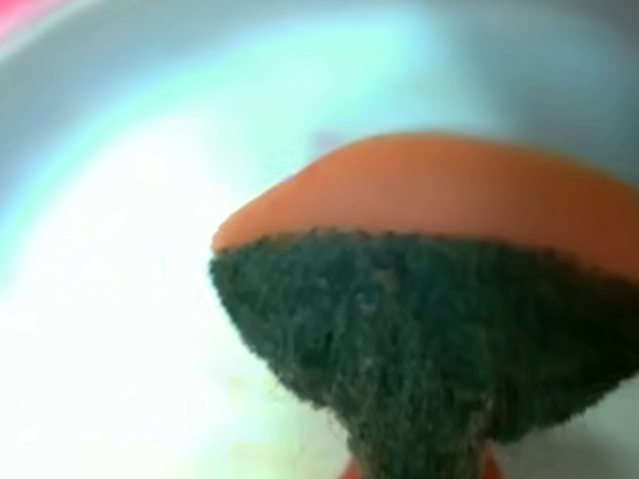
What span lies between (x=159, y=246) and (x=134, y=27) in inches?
1.20

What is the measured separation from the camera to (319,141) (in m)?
0.10

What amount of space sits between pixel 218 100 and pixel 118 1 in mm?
17

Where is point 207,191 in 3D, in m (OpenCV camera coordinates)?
(-0.016, -0.007, 0.101)

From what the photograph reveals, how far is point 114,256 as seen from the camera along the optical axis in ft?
0.34

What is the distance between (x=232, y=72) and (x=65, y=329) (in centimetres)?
4.7

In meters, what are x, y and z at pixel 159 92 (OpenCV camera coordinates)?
(-0.021, -0.020, 0.097)

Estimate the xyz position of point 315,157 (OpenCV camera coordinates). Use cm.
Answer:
(0.0, -1.2, 9.8)

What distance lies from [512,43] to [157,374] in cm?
7.5

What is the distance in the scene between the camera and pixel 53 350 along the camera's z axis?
0.11 meters

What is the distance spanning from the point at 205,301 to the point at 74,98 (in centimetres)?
3.4

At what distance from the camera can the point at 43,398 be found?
11.1 cm

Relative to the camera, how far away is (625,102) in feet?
0.31

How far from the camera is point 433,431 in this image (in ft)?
0.24

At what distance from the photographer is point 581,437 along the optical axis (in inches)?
4.42

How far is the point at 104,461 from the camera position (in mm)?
115

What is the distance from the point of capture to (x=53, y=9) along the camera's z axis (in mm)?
95
